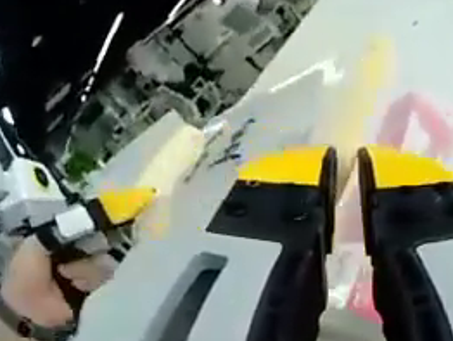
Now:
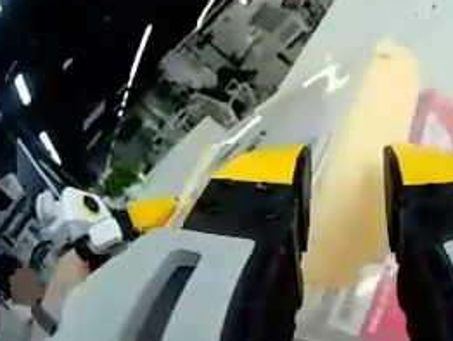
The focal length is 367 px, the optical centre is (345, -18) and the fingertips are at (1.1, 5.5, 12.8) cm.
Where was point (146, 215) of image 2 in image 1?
[122, 205]
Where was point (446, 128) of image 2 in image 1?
[427, 132]
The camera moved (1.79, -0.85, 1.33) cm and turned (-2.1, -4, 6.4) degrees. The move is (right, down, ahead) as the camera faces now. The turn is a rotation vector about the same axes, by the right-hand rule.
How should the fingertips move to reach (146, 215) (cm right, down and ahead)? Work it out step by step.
Match in image 1: (122, 205)
Lens distortion: large, but it mostly cancels out here
With the camera's turn undone = (122, 205) rotated by (2.1, 4, -6.4) degrees = (184, 200)
Disparity in x = 184 − 146 = 38 px
Pixels from centre = 184 − 345 = -161 px
Depth = (focal length × move right − pixels from centre × move ahead) ÷ disparity = (367 × 1.79 − (-161) × 1.33) ÷ 38 = (656.93 − (-214.13)) ÷ 38 = 871.06 ÷ 38 = 22.9 cm
Right of the camera ≈ -16.8 cm
Down from the camera ≈ 19.6 cm
Offset = (right, down, depth) − fingertips = (-16.8, 19.6, 22.9) − (1.1, 5.5, 12.8) = (-17.9, 14.1, 10.1) cm
If I closed now, would that point be between the fingertips? no
